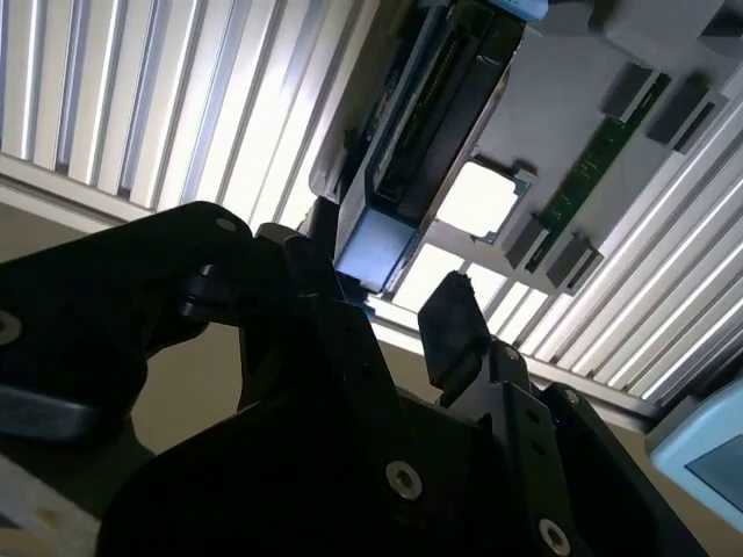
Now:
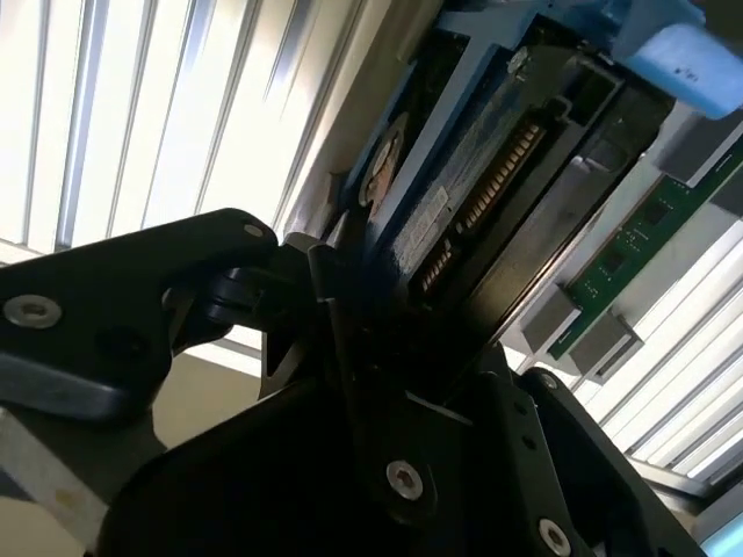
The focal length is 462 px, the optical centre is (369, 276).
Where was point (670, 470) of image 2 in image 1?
[626, 392]
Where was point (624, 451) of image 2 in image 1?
[589, 376]
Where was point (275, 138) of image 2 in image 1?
[299, 97]
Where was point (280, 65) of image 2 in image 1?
[304, 38]
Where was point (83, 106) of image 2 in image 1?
[147, 71]
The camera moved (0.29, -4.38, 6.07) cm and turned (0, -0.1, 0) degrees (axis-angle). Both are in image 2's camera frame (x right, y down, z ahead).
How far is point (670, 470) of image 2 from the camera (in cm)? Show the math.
In image 1: (626, 392)
Lens distortion: small
With the camera's turn undone = (626, 392) rotated by (0, 0.1, 0) degrees = (627, 392)
Shift in y = 392 - 470 = -78 px
Pixels from centre = 392 - 276 = 116 px
Depth = (focal length * move down - pixels from centre * move ahead) / shift = (462 * (-4.38) - 116 * 6.07) / (-78) = (-2023.56 - 704.12) / (-78) = -2727.68 / (-78) = 35.0 cm
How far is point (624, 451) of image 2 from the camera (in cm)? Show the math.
In image 1: (589, 376)
Lens distortion: small
With the camera's turn undone = (589, 376) rotated by (0, 0.1, 0) degrees = (590, 376)
Shift in y = 376 - 451 = -75 px
Pixels from centre = 376 - 276 = 100 px
Depth = (focal length * move down - pixels from centre * move ahead) / shift = (462 * (-4.38) - 100 * 6.07) / (-75) = (-2023.56 - 607) / (-75) = -2630.56 / (-75) = 35.1 cm
